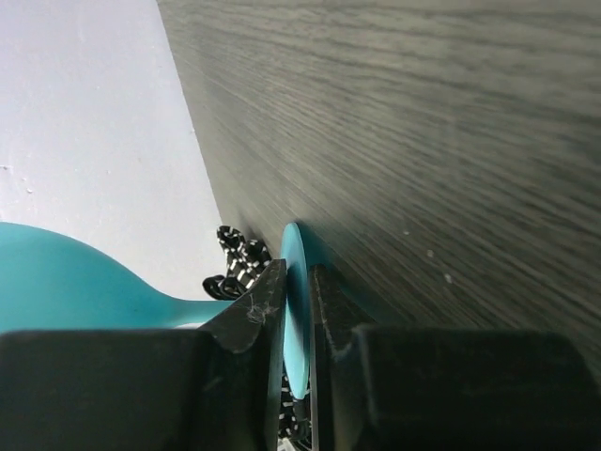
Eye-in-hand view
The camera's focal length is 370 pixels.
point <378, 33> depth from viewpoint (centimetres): 7.0
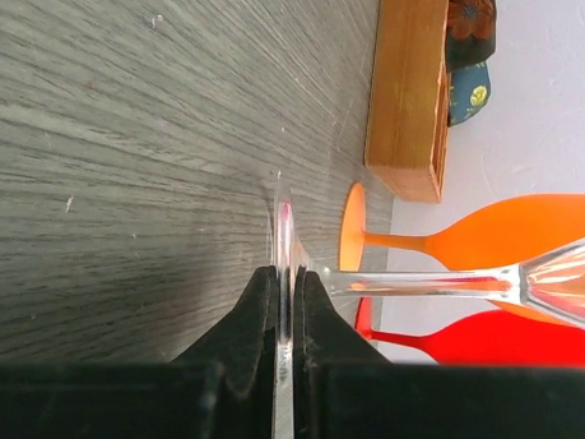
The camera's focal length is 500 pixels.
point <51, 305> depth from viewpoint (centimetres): 9.0
